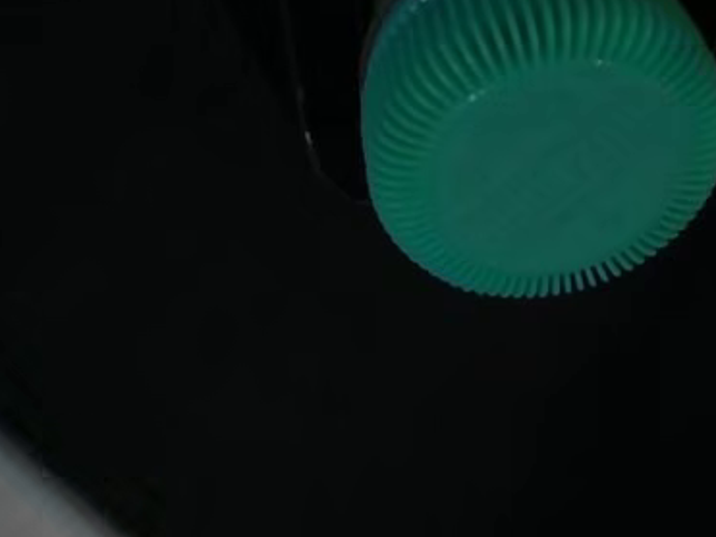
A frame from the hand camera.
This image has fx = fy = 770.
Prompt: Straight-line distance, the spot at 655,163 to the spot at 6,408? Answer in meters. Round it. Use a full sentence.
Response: The distance from the spot at 655,163 to the spot at 6,408 is 0.52 m.

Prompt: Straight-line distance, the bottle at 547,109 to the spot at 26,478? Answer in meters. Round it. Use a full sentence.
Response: The distance from the bottle at 547,109 to the spot at 26,478 is 0.54 m.

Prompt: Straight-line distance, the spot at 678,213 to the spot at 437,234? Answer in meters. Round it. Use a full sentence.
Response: The distance from the spot at 678,213 to the spot at 437,234 is 0.03 m.

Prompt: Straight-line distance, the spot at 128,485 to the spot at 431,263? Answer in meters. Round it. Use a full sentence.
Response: The distance from the spot at 128,485 to the spot at 431,263 is 0.49 m.

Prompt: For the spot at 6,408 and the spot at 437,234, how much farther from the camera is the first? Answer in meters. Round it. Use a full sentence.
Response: In this image, the spot at 6,408 is behind the spot at 437,234 by roughly 0.44 m.

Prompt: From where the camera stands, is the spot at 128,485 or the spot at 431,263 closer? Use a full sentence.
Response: Of the spot at 128,485 and the spot at 431,263, the shallower in depth is the spot at 431,263.

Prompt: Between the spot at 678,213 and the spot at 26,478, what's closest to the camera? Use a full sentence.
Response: Looking at the spot at 678,213 and the spot at 26,478, what sits nearer the lens is the spot at 678,213.

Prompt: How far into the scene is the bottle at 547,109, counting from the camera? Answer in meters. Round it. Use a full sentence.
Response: The bottle at 547,109 has a depth from the camera of 0.06 m.

